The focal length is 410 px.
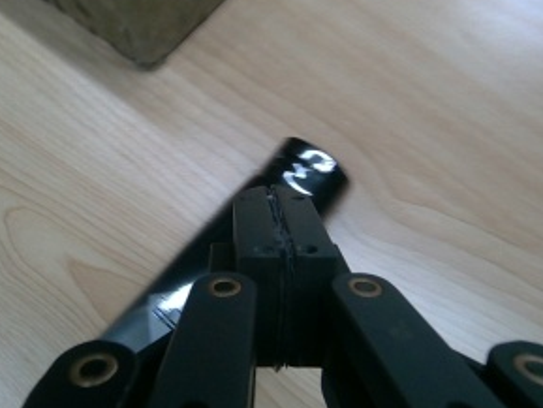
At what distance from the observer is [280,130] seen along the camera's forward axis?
0.212 meters

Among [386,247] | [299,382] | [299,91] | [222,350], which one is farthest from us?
[299,91]

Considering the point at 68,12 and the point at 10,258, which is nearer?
the point at 10,258

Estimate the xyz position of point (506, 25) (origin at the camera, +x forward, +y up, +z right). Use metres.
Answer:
(0.245, 0.103, 0.134)

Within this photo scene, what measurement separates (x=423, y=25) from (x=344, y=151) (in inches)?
3.74

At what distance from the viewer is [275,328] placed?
0.079 meters

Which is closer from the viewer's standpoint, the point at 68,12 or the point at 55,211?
the point at 55,211

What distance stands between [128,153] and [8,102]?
0.241 feet

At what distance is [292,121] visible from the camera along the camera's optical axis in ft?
0.703

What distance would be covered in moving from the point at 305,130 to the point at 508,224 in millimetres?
108

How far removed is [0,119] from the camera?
7.91 inches

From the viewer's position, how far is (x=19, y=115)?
0.664ft

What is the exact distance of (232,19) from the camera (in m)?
0.231

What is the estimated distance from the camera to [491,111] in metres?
0.226

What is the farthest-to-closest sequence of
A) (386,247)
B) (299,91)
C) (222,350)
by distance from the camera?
(299,91) > (386,247) > (222,350)

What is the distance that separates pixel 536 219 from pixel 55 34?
0.889 ft

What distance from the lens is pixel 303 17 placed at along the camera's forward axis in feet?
0.772

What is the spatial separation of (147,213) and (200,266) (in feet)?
0.158

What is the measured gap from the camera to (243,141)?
0.684 ft

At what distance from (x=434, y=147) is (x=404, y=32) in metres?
0.072

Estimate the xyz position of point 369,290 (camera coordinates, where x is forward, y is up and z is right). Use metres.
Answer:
(0.074, -0.015, 0.017)

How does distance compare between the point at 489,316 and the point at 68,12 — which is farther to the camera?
the point at 68,12

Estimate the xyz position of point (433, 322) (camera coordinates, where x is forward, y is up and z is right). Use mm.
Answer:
(190, -53, 72)
